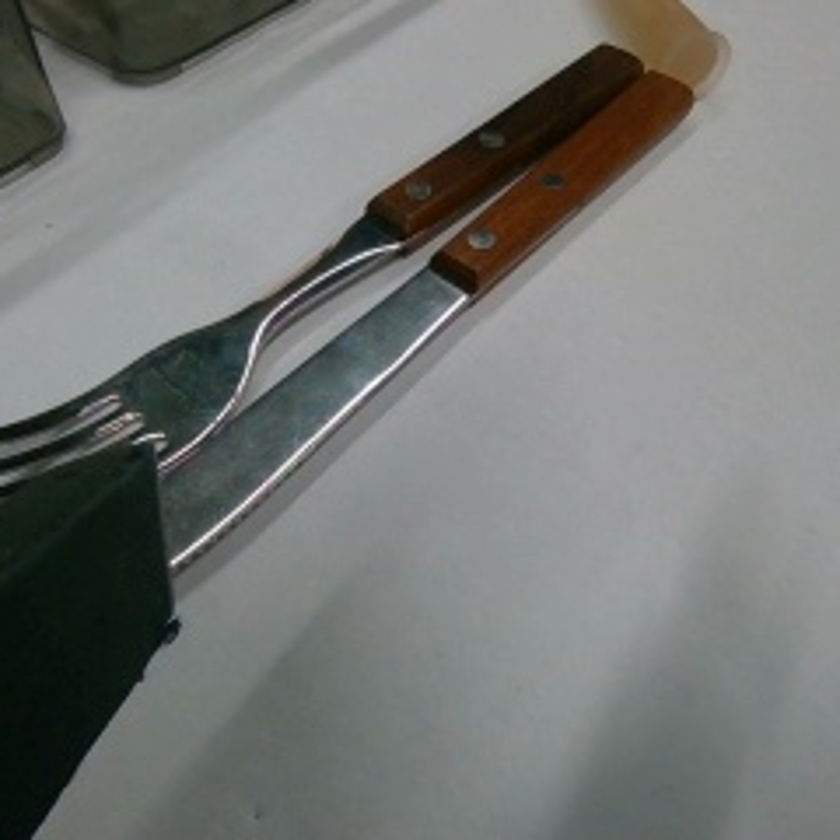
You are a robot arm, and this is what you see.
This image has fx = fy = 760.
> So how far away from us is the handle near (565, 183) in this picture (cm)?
About 17.4 cm.
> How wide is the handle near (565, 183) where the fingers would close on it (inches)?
That'd be about 0.6 in.
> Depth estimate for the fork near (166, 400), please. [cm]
Roughly 13.8 cm from the viewpoint.
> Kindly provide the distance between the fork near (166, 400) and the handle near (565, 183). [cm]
About 10.0 cm, straight-line.
